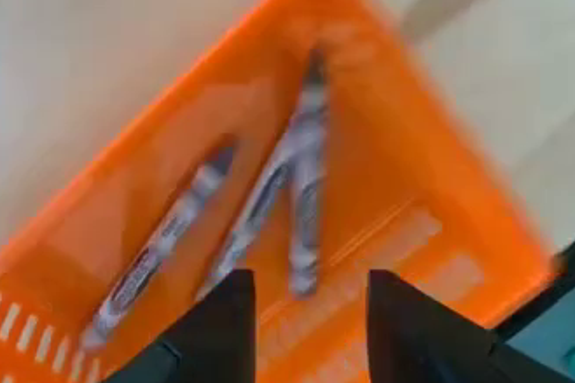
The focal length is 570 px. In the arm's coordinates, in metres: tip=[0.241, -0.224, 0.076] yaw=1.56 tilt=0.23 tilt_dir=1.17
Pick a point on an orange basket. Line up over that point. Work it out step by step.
Orange basket: pixel (422, 219)
Where the gripper would land: (237, 147)
Error right in the image: about 0.064 m
Error up in the image: about -0.027 m
Image right, in the arm's axes = (cos(yaw), sin(yaw)) = (cos(1.56), sin(1.56)) = (0.011, 1.000)
Image up, in the arm's axes = (-sin(yaw), cos(yaw)) = (-1.000, 0.011)
Move = error right * image right + error up * image up = 0.064 * (0.011, 1.000) + (-0.027) * (-1.000, 0.011) = (0.028, 0.064) m
Target = tip + move = (0.241, -0.224) + (0.028, 0.064) = (0.269, -0.160) m
Distance to move = sqrt(0.028^2 + 0.064^2) = 0.070 m
Lined up already (within 0.02 m)? 0.070 >= 0.02, so no
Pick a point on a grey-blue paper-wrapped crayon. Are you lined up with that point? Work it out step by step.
Grey-blue paper-wrapped crayon: pixel (208, 179)
Where the gripper would land: (237, 147)
Error right in the image: about -0.010 m
Error up in the image: about -0.009 m
Image right, in the arm's axes = (cos(yaw), sin(yaw)) = (cos(1.56), sin(1.56)) = (0.011, 1.000)
Image up, in the arm's axes = (-sin(yaw), cos(yaw)) = (-1.000, 0.011)
Move = error right * image right + error up * image up = -0.010 * (0.011, 1.000) + (-0.009) * (-1.000, 0.011) = (0.009, -0.010) m
Target = tip + move = (0.241, -0.224) + (0.009, -0.010) = (0.250, -0.234) m
Distance to move = sqrt(0.009^2 + (-0.010)^2) = 0.013 m
Lined up (within 0.02 m)? 0.013 < 0.02, so yes
